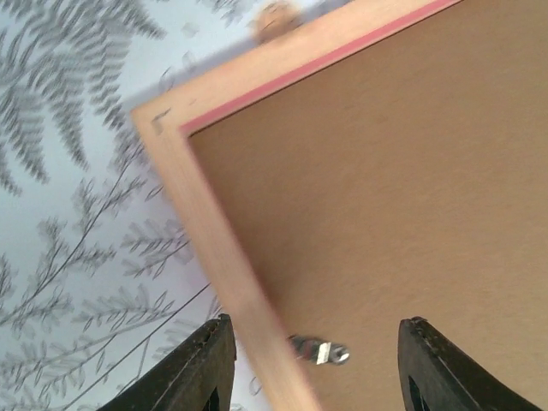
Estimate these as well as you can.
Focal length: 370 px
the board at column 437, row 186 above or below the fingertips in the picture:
Above.
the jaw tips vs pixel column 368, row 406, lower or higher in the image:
Higher.
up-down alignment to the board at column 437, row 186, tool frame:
Up by 0.6 inches.
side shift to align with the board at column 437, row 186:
Right by 1.9 inches.
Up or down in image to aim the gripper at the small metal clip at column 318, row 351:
Down.
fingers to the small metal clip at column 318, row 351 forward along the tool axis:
1.2 inches.
